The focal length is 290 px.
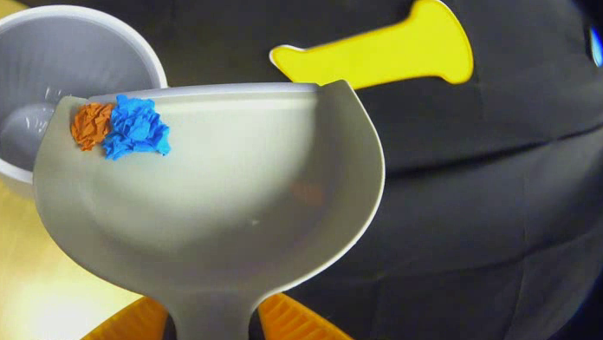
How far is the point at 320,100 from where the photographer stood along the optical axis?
207 mm

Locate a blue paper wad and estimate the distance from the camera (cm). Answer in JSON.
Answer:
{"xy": [135, 127], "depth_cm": 15.7}

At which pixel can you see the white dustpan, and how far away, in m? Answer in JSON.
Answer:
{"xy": [228, 192], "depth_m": 0.174}

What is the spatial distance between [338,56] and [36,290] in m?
0.596

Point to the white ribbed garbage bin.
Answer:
(37, 80)

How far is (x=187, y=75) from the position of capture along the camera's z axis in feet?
1.433

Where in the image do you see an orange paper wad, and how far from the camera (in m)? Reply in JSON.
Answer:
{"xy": [89, 125], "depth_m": 0.145}

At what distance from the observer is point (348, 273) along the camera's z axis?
2.367ft

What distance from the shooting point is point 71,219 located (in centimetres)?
11.3

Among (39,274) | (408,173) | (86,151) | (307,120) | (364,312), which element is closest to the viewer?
(86,151)

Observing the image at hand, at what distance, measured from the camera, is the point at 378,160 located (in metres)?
0.171

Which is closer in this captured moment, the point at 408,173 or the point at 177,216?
the point at 177,216

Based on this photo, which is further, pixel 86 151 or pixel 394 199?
pixel 394 199

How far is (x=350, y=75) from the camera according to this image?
395 mm

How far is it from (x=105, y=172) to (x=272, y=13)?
30.0cm

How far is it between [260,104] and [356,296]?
73.8 cm

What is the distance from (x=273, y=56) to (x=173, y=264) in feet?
1.146

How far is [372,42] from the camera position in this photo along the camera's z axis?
0.330 metres

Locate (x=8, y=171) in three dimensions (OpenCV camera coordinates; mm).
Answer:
(-205, 3, 114)

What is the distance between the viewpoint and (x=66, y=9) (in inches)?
6.48

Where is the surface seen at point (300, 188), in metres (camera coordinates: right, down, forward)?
(-0.001, 0.014, 0.186)
